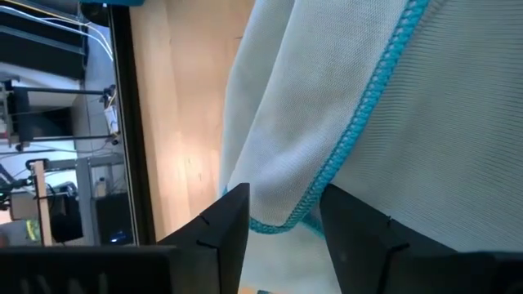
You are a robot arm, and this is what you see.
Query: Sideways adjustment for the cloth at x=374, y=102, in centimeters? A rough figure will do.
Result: Just about 3 centimeters right.
